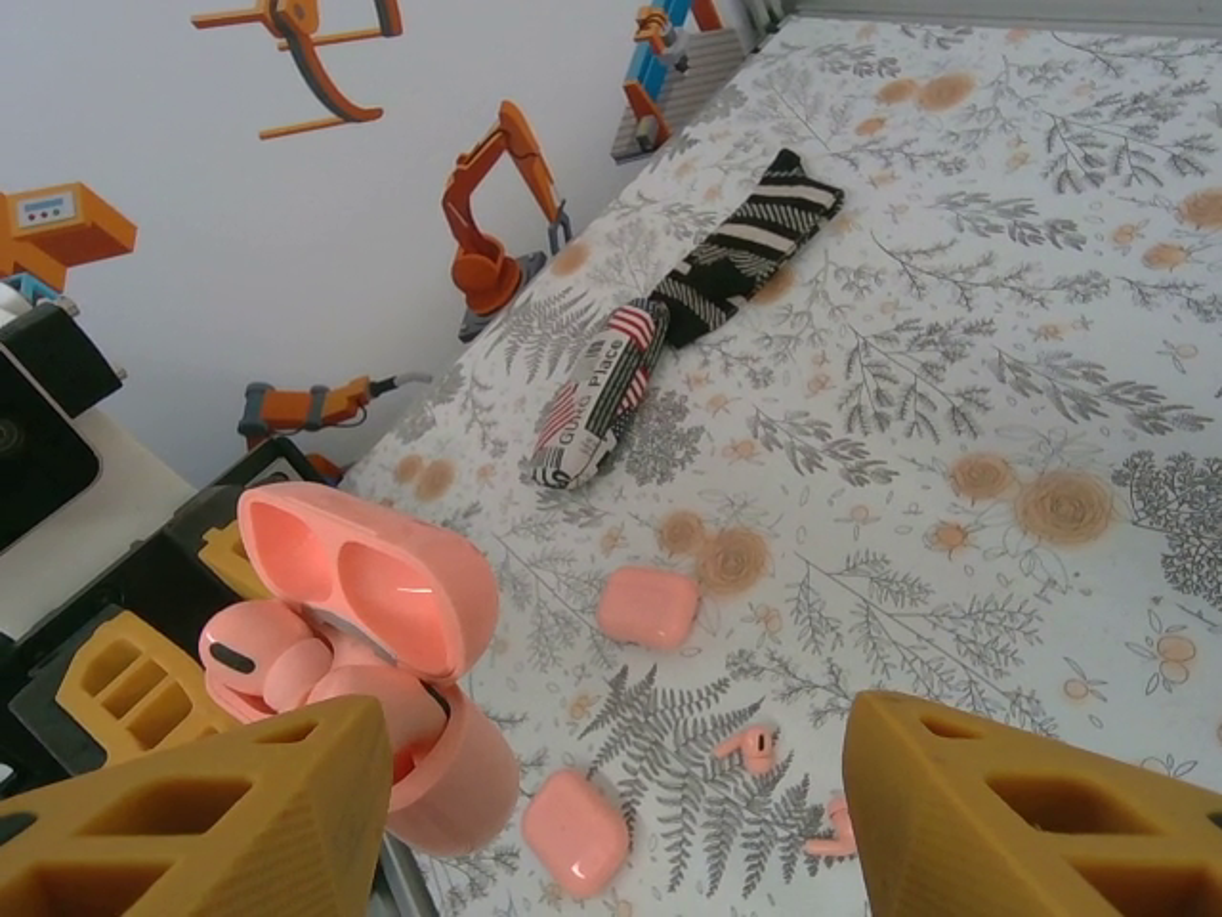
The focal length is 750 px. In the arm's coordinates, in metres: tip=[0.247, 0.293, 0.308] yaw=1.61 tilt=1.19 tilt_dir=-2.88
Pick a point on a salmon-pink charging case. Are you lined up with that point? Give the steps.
Salmon-pink charging case: pixel (392, 577)
Spot straight below the gripper: below the image
Offset right in the image ≈ -0.031 m
Offset up in the image ≈ 0.024 m
Image right, in the arm's axes = (cos(yaw), sin(yaw)) = (cos(1.61), sin(1.61)) = (-0.039, 0.999)
Image up, in the arm's axes = (-sin(yaw), cos(yaw)) = (-0.999, -0.039)
Move = offset right × image right + offset up × image up = -0.031 × (-0.039, 0.999) + 0.024 × (-0.999, -0.039) = (-0.023, -0.032) m
Goal = tip + move = (0.247, 0.293) + (-0.023, -0.032) = (0.224, 0.261) m
Distance to move = √((-0.023)² + (-0.032)²) = 0.039 m
Lined up (within 0.02 m)? 0.039 ≥ 0.02, so no
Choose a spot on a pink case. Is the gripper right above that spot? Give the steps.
Pink case: pixel (646, 606)
Spot straight below the gripper: below the image
Offset right in the image ≈ -0.126 m
Offset up in the image ≈ 0.170 m
Image right, in the arm's axes = (cos(yaw), sin(yaw)) = (cos(1.61), sin(1.61)) = (-0.039, 0.999)
Image up, in the arm's axes = (-sin(yaw), cos(yaw)) = (-0.999, -0.039)
Move = offset right × image right + offset up × image up = -0.126 × (-0.039, 0.999) + 0.170 × (-0.999, -0.039) = (-0.165, -0.133) m
Goal = tip + move = (0.247, 0.293) + (-0.165, -0.133) = (0.082, 0.160) m
Distance to move = √((-0.165)² + (-0.133)²) = 0.212 m
Lined up (within 0.02 m)? 0.212 ≥ 0.02, so no
